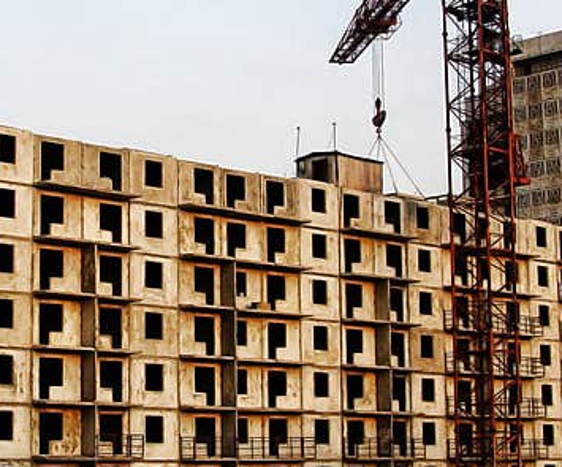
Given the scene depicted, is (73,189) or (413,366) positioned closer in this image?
(73,189)

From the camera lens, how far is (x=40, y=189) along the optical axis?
52.2 metres

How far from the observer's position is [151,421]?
180 ft

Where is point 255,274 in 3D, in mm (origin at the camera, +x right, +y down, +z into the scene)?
(-1157, 1871, 59878)

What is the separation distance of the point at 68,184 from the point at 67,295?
4.51 meters

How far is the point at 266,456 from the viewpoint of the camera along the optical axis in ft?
192

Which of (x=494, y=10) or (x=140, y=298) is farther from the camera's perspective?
(x=494, y=10)

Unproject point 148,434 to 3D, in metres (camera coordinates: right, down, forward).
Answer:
(-5.56, 8.44, 54.78)

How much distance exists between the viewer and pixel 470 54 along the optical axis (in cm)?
6569

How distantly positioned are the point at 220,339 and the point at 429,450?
47.3 ft

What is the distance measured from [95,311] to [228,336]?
24.9ft

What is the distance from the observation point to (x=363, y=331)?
64447mm

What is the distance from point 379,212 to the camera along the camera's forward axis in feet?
216

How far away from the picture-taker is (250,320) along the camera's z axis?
5938cm

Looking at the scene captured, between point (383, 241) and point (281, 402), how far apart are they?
10892 mm

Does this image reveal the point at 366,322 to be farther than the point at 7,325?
Yes

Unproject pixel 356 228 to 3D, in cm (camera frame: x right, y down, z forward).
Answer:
(364, -21, 6451)

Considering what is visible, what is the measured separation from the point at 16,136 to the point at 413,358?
80.7 ft

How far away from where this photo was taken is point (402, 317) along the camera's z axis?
6608 cm

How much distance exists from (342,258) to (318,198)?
10.2 ft

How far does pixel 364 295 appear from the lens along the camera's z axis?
6489cm
